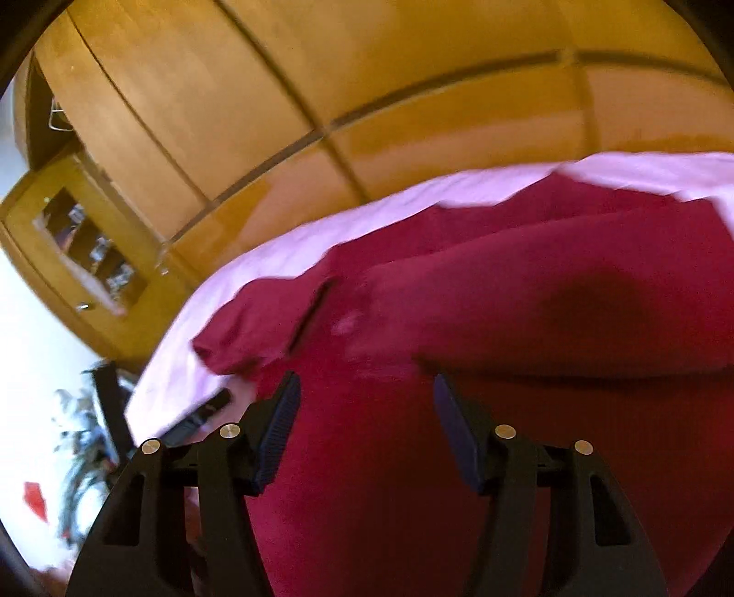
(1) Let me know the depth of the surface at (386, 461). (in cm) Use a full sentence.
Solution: The depth of the surface at (386, 461) is 15 centimeters.
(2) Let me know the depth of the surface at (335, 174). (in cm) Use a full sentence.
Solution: The depth of the surface at (335, 174) is 46 centimeters.
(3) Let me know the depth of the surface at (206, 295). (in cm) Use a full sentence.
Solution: The depth of the surface at (206, 295) is 54 centimeters.
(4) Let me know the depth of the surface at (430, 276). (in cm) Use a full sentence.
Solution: The depth of the surface at (430, 276) is 20 centimeters.
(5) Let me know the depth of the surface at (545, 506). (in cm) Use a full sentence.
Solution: The depth of the surface at (545, 506) is 10 centimeters.
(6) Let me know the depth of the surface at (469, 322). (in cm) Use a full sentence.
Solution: The depth of the surface at (469, 322) is 17 centimeters.
